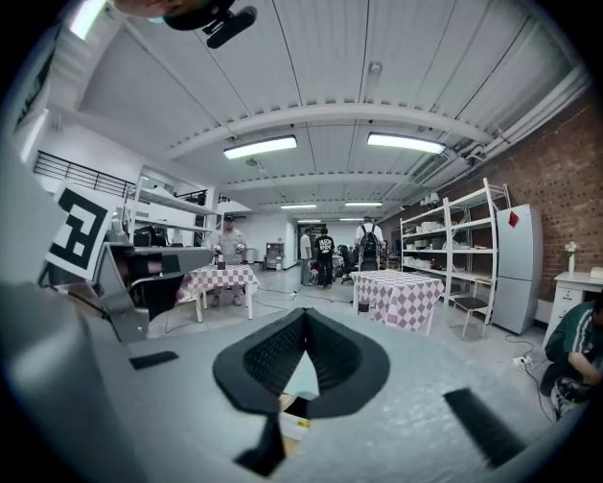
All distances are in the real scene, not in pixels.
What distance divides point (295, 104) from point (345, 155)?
1.48 m

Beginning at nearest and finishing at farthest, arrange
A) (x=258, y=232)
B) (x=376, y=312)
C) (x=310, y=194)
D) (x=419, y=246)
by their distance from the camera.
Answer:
(x=376, y=312) < (x=419, y=246) < (x=310, y=194) < (x=258, y=232)

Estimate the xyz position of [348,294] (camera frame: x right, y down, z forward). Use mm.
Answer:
(1119, 1265, 3245)

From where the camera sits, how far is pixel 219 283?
5.919 ft

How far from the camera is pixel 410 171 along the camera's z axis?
2.77m

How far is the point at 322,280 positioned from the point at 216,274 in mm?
2737

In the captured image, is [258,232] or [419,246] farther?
[258,232]

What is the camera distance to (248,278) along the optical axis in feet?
6.46

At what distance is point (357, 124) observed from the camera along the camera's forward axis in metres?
1.75

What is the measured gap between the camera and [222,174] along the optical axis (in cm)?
327.9

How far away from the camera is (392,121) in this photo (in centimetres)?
154.8

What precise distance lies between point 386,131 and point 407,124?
0.36 meters

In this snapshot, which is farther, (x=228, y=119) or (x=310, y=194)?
(x=310, y=194)

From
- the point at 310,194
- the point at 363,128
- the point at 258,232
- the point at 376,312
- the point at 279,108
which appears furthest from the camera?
the point at 258,232

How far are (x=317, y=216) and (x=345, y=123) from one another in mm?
4059

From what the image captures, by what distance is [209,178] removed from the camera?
11.019 feet

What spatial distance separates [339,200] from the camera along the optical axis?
5099 mm

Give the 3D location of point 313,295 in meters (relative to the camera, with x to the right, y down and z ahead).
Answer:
(0.266, 1.256, 3.247)

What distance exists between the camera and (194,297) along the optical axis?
4.760 ft

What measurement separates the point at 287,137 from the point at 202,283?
229.9cm

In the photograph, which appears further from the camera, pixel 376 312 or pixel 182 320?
pixel 182 320

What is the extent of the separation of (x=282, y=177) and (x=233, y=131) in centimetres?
199.4

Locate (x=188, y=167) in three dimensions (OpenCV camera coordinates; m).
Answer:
(-2.712, -1.751, 2.699)
